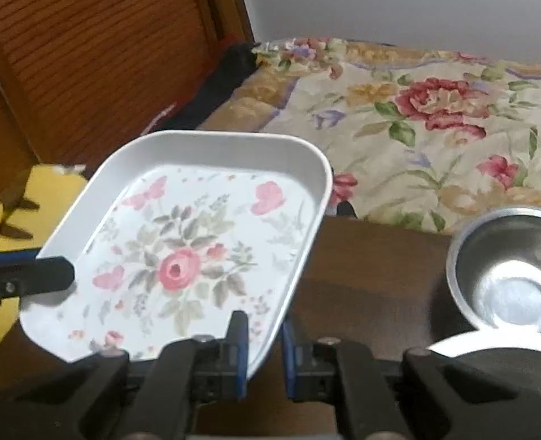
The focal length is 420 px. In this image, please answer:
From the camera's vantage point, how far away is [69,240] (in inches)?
7.96

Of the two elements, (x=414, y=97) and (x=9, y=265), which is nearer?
(x=9, y=265)

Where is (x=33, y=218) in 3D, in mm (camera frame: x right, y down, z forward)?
(-457, -5, 716)

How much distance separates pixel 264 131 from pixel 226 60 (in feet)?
1.172

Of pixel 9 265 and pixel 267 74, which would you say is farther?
pixel 267 74

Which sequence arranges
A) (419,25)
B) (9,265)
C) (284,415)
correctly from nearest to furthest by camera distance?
(9,265) → (284,415) → (419,25)

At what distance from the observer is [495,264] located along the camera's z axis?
0.304 m

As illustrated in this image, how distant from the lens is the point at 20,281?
0.176 metres

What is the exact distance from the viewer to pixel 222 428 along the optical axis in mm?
264

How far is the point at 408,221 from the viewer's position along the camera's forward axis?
2.430 feet

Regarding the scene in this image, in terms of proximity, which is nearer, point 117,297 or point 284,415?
point 117,297

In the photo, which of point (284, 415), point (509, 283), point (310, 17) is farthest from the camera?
point (310, 17)

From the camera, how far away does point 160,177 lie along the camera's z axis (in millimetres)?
228

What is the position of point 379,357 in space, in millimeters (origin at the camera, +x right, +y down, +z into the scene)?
(78, 98, 282)

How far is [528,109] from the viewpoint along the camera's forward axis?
917 millimetres

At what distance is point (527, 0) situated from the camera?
1.442m

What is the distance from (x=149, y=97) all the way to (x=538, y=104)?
1.079 m

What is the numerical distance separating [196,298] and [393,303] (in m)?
0.192

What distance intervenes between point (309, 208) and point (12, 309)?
27.77 inches

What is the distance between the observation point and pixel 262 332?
0.150 meters

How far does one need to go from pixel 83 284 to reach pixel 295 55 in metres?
1.257

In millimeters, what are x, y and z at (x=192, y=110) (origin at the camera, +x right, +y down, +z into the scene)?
(-217, -307, 1134)

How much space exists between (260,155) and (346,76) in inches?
43.74
